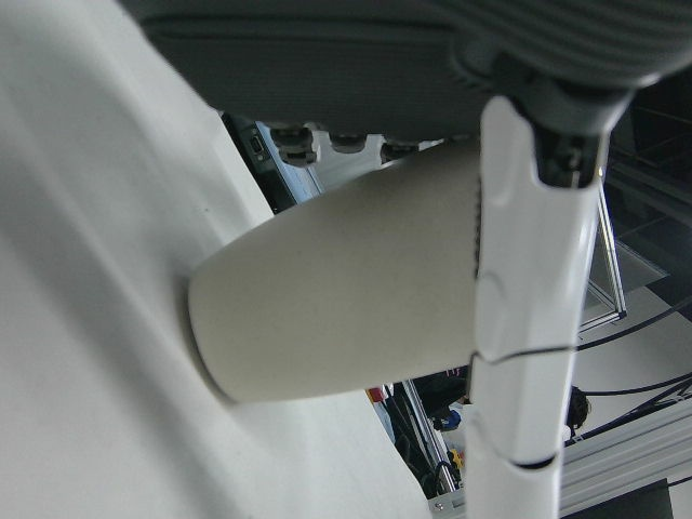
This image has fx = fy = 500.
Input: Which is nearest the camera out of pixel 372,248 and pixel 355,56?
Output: Pixel 355,56
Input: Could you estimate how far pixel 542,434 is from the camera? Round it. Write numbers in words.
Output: Nine centimetres
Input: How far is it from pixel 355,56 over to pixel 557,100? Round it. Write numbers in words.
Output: Three centimetres
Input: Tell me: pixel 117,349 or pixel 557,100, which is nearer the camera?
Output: Pixel 557,100
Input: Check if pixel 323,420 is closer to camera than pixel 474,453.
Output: Nope
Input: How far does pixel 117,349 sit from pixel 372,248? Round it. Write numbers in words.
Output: Seven centimetres
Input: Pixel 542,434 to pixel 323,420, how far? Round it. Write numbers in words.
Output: Twenty centimetres
